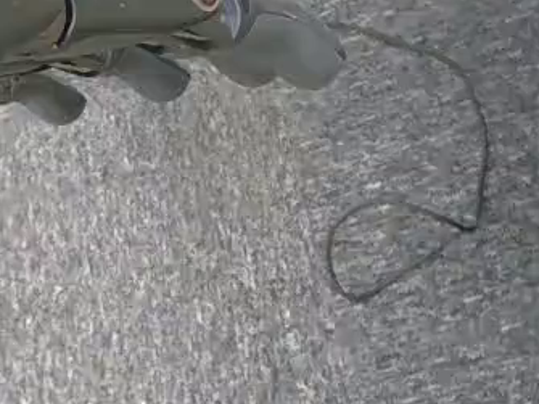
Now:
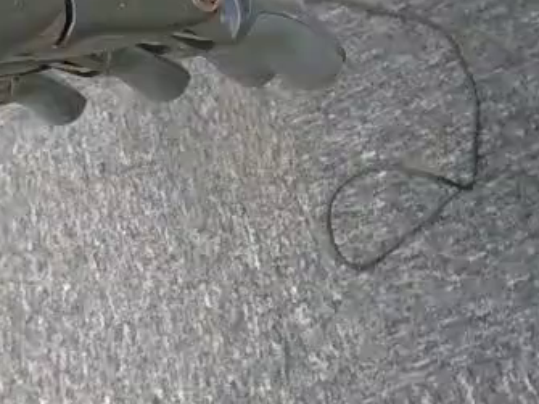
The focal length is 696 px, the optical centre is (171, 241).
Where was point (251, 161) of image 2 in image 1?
[255, 180]
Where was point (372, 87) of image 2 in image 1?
[382, 118]
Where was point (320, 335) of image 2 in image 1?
[310, 363]
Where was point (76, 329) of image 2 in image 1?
[64, 332]
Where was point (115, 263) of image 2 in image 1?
[109, 269]
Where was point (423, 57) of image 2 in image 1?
[436, 93]
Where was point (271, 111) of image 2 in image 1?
[279, 132]
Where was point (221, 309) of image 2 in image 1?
[212, 327]
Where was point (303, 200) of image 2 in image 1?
[304, 224]
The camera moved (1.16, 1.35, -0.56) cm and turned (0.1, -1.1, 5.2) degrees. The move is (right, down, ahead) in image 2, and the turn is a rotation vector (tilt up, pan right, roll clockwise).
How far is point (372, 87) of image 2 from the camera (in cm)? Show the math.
Match in image 1: (382, 118)
Lens distortion: small
Corrected for the turn = (382, 118) rotated by (-0.1, 1.1, -5.2) degrees = (385, 99)
Parallax in x = 385 - 372 = 13 px
Pixels from centre = 385 - 171 = 214 px
Depth = (focal length * move right - pixels from centre * move ahead) / parallax = (696 * 1.16 - 214 * (-0.56)) / 13 = (807.36 - (-119.84)) / 13 = 927.2 / 13 = 71.3 cm
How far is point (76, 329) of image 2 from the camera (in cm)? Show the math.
Match in image 1: (64, 332)
Lens distortion: small
Corrected for the turn = (64, 332) rotated by (-0.1, 1.1, -5.2) degrees = (86, 342)
Parallax in y = 342 - 329 = 13 px
Pixels from centre = 342 - 241 = 101 px
Depth = (focal length * move down - pixels from centre * move ahead) / parallax = (696 * 1.35 - 101 * (-0.56)) / 13 = (939.6 - (-56.56)) / 13 = 996.16 / 13 = 76.6 cm
